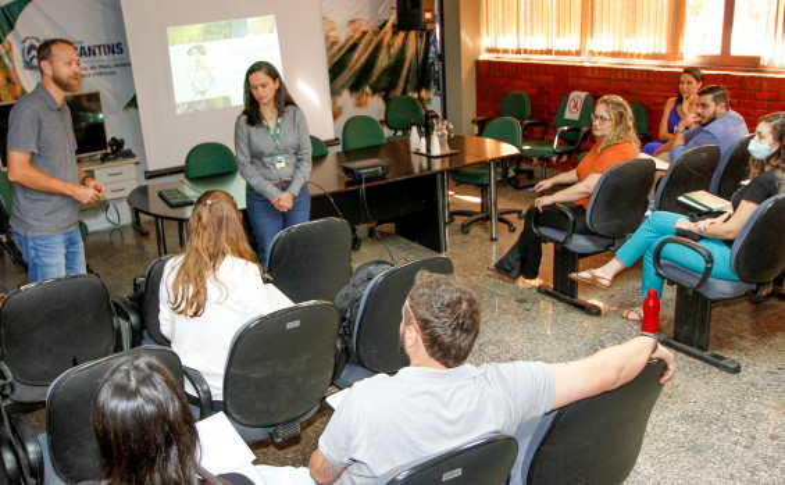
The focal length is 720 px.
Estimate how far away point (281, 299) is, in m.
3.10
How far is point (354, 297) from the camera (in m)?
3.13
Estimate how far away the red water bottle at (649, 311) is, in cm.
370.9
